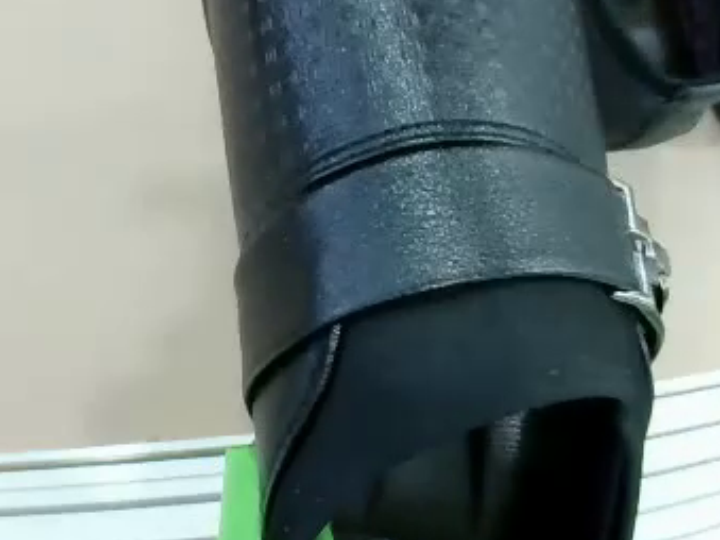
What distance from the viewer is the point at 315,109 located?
0.114 meters

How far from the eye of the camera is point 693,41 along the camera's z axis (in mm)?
284

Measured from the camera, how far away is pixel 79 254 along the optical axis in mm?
312

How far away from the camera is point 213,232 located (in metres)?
0.325

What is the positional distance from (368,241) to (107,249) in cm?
23.7

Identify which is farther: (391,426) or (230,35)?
(230,35)

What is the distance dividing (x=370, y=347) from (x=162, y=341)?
0.240 meters

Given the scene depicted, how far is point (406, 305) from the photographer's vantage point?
0.101m

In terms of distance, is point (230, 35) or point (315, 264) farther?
point (230, 35)

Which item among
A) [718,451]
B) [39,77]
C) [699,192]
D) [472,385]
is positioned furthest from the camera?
[718,451]

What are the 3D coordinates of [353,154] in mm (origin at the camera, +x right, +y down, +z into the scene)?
(-1, -17, 110)

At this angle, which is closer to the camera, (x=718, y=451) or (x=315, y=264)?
(x=315, y=264)

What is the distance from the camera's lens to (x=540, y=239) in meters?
0.103

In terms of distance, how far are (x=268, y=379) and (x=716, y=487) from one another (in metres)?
0.563

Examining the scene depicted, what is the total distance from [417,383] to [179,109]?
0.248 m

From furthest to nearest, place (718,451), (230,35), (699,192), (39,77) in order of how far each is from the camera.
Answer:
(718,451)
(699,192)
(39,77)
(230,35)

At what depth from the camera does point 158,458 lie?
0.463 meters

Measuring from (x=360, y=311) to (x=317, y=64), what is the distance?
4.0 cm

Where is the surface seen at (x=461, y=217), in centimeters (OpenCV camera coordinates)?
(1.4, -0.7, 10.3)

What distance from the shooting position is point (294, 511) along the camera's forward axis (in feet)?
0.340

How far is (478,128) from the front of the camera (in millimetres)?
109

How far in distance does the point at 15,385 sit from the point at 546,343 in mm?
276

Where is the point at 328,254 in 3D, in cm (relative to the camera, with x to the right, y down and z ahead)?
(-0.4, -0.2, 10.6)
